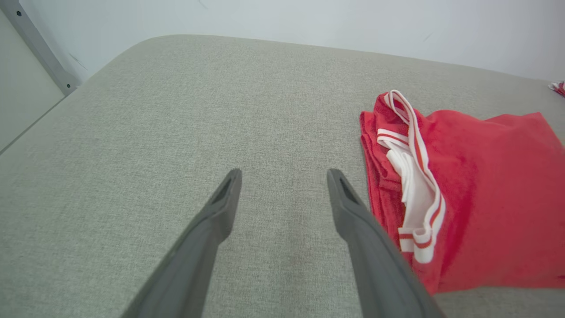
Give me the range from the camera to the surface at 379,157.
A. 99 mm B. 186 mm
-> B
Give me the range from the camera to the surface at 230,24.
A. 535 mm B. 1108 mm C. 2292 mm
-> A
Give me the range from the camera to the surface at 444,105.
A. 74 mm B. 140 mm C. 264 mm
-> C
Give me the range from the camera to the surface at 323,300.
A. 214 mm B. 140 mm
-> B
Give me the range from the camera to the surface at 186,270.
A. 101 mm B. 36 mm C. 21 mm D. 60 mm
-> D
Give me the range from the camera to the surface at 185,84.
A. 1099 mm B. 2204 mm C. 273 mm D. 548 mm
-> C
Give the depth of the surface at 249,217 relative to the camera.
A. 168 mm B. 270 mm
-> A
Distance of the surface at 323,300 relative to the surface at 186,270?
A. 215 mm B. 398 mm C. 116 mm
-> C
